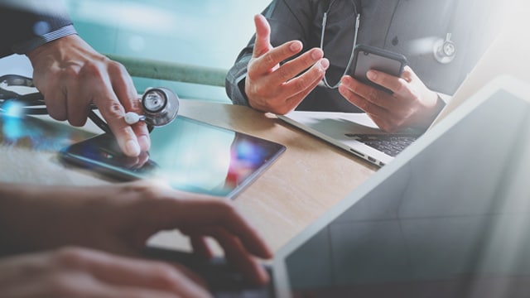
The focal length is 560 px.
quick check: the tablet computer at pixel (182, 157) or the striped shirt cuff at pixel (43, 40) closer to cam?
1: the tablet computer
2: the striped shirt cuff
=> 1
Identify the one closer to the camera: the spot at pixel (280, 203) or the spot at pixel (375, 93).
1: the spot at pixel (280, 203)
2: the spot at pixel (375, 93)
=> 1
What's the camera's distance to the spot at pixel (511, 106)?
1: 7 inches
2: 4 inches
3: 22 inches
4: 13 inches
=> 3
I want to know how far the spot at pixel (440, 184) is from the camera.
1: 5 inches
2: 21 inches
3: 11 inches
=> 2
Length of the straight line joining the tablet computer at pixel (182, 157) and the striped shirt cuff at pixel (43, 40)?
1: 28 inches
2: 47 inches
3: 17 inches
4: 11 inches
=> 4
